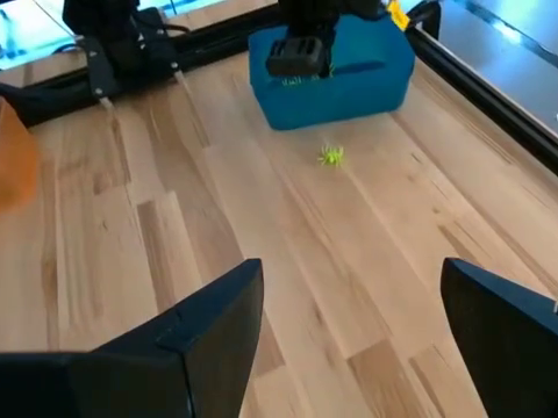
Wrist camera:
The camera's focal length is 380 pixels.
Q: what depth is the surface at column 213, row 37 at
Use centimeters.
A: Depth: 60.0 centimeters.
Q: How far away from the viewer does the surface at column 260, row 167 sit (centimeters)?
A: About 43.4 centimeters from the camera.
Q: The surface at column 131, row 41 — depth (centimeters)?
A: Estimated at 52.4 centimeters.
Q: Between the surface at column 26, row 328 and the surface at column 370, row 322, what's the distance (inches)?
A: The distance is about 12.3 inches.
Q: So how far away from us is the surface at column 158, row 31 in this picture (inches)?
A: Looks like 22.5 inches.
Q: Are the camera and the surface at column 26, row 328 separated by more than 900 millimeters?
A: no
